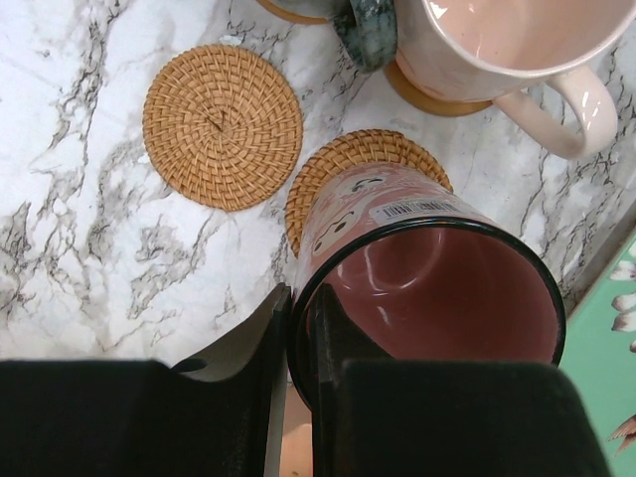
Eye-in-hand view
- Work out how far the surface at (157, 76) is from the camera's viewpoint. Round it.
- ~24 cm
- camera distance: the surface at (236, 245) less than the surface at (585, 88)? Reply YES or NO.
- NO
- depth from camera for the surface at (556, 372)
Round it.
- ~3 cm
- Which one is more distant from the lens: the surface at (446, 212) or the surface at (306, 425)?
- the surface at (306, 425)
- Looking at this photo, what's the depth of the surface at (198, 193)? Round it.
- ~25 cm
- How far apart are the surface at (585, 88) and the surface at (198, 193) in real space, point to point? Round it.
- ~21 cm
